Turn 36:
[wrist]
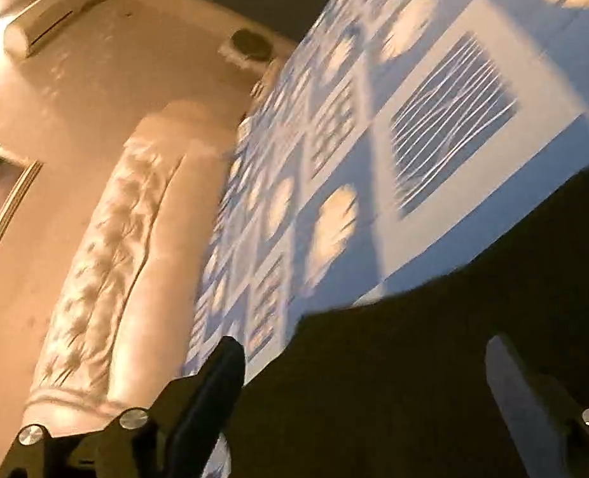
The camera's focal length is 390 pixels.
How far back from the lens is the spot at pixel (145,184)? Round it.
The camera is 1.74 m from the spot at pixel (145,184).
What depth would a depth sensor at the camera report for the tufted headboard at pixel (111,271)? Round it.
Maybe 1.47 m.
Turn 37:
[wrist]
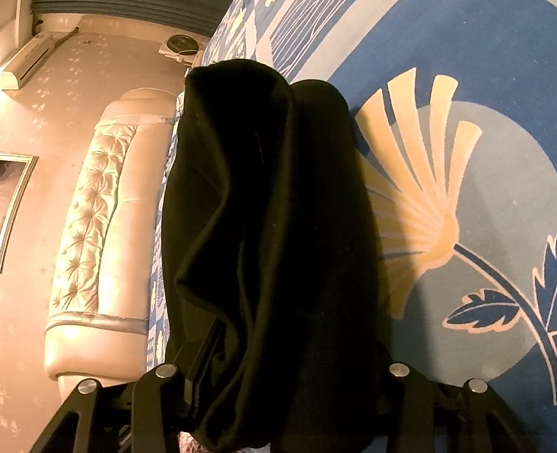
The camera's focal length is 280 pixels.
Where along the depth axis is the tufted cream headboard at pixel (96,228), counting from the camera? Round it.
Looks like 1.21 m.
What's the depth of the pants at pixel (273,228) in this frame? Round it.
Close to 0.10 m.
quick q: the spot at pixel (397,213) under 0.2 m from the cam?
Yes.
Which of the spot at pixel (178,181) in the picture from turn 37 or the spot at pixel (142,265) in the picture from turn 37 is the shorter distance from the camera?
It's the spot at pixel (178,181) in the picture from turn 37.
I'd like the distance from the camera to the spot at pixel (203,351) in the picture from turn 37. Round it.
Estimated at 0.09 m.
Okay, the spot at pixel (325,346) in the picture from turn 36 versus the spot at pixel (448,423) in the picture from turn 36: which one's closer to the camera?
The nearer one is the spot at pixel (448,423) in the picture from turn 36.
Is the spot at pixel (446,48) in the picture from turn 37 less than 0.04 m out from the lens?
No.
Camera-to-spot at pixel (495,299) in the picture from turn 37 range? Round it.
0.06 m from the camera.
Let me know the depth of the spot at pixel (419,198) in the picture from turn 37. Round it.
Close to 0.10 m.
